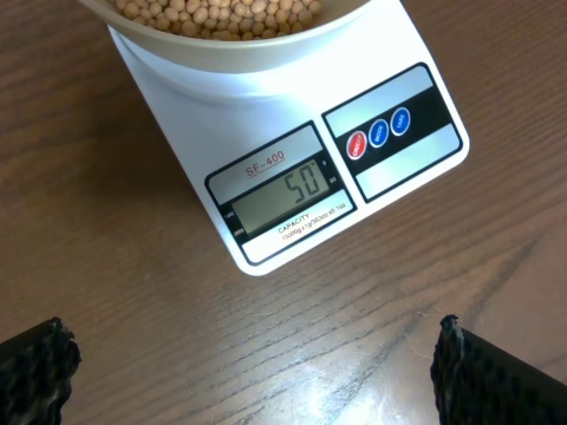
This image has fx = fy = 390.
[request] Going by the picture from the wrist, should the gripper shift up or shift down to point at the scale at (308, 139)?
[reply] Up.
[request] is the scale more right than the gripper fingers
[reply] Yes.
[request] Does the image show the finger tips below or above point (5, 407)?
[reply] Above.
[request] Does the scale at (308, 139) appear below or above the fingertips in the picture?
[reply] Above.
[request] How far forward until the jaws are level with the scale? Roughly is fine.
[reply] ~14 centimeters.
